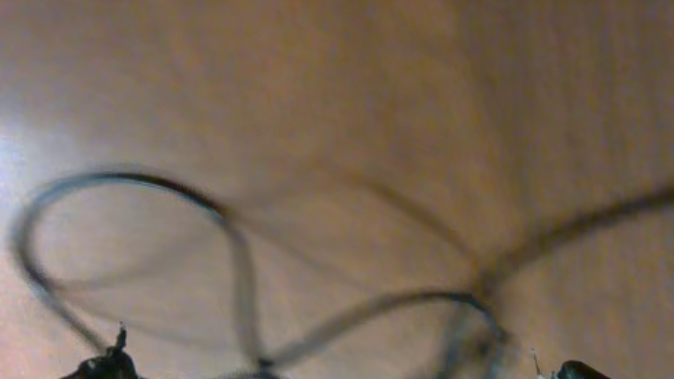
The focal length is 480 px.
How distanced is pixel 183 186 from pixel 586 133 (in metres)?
0.154

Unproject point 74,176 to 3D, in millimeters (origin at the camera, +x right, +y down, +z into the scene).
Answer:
(-106, -5, 198)

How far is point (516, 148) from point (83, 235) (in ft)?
0.577

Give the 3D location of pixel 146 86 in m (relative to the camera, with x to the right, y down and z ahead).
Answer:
(-0.074, -0.040, 0.191)

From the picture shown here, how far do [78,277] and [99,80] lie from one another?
0.268 feet

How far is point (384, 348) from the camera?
188mm

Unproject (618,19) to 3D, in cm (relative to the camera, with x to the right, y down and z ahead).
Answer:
(9.9, -5.9, 16.6)

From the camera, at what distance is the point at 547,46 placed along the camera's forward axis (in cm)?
17.0

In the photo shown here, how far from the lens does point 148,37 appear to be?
189mm

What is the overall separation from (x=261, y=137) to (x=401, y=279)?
0.252 ft

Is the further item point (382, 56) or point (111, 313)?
point (111, 313)

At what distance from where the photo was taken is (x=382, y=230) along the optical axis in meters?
0.184

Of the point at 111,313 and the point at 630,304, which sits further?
the point at 111,313

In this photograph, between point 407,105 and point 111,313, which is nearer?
point 407,105

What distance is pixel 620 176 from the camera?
170 mm

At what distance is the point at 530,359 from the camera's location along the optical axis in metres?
0.180

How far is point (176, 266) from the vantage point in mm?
196

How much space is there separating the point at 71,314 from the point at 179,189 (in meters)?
0.074

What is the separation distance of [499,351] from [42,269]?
0.628 feet

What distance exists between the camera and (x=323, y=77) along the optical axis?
0.181 m

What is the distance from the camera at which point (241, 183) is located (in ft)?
0.621
